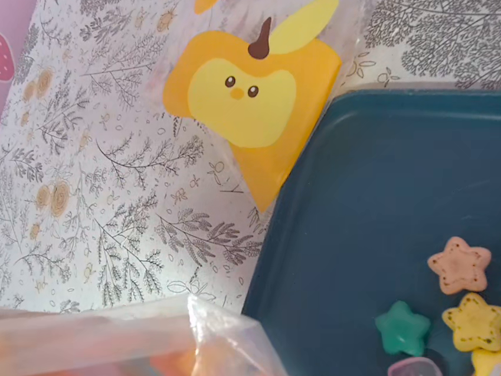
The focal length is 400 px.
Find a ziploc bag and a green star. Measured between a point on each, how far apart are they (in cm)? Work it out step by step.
Ziploc bag: at (267, 25), depth ≈ 25.7 cm
Green star: at (404, 328), depth ≈ 18.9 cm
Difference in the image plane ≈ 17.8 cm
Depth difference = 25.7 − 18.9 = 6.8 cm
Total distance = √(difference in the image plane² + depth difference²) = √(17.8² + 6.8²) = 19.1 cm
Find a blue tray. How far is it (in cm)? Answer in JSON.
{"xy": [420, 168], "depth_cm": 20.8}
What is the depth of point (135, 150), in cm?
37.8
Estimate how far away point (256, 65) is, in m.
0.261
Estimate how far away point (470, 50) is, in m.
0.207
